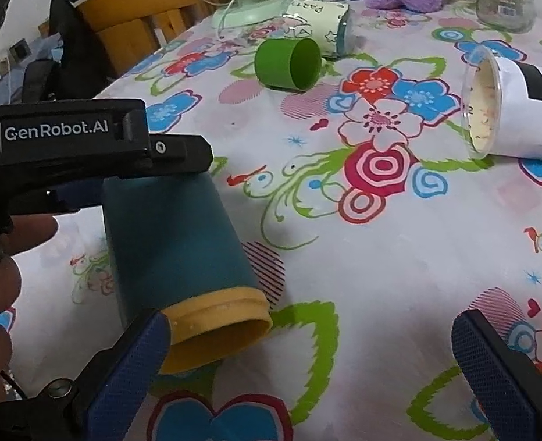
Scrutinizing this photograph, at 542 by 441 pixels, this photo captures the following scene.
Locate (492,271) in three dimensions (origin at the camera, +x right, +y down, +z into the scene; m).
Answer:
(0.115, 0.028, 0.160)

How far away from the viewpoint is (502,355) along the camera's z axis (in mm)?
77

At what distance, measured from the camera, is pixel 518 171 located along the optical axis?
19.7cm

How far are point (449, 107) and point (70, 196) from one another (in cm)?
28.4

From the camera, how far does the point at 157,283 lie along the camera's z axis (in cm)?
13.5

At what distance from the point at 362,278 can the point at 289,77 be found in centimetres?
20.7

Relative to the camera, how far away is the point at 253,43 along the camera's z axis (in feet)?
1.51

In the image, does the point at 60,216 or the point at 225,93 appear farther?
the point at 225,93

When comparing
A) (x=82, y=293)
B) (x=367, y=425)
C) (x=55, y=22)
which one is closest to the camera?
(x=367, y=425)

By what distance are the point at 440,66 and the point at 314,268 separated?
0.26 m

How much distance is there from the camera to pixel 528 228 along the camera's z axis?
0.553 feet

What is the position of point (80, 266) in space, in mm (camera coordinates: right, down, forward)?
(-148, 36, 248)

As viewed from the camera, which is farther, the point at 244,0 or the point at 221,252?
the point at 244,0

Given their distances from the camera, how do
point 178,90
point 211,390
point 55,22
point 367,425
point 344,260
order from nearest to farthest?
point 367,425
point 211,390
point 344,260
point 178,90
point 55,22

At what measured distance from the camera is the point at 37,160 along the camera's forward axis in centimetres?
8.3

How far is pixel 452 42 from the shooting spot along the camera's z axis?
0.34 meters

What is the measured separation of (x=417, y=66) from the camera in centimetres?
31.7

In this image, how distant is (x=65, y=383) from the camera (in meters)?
0.07

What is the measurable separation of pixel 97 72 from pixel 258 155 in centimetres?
98.8

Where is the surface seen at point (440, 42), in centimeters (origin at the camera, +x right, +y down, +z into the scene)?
(19.3, -20.9, 34.7)

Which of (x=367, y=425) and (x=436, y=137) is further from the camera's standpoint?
(x=436, y=137)

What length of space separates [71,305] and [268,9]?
0.54 m

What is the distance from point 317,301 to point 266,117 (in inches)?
7.39
